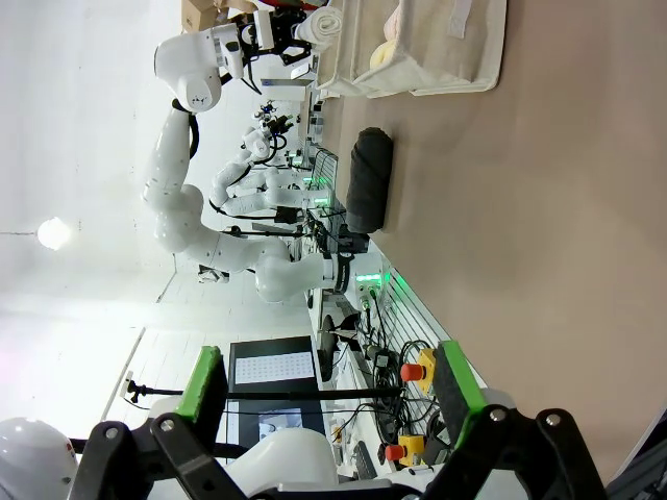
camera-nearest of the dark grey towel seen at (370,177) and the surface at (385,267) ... dark grey towel seen at (370,177)
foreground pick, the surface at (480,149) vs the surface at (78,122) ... surface at (480,149)
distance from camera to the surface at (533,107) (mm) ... 323
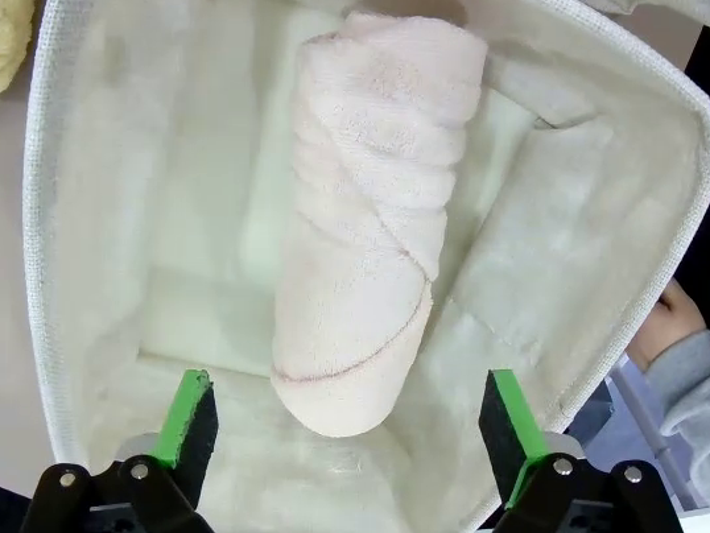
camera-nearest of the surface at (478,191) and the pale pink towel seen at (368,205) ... pale pink towel seen at (368,205)
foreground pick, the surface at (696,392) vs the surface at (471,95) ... surface at (471,95)
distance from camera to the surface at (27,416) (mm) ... 336
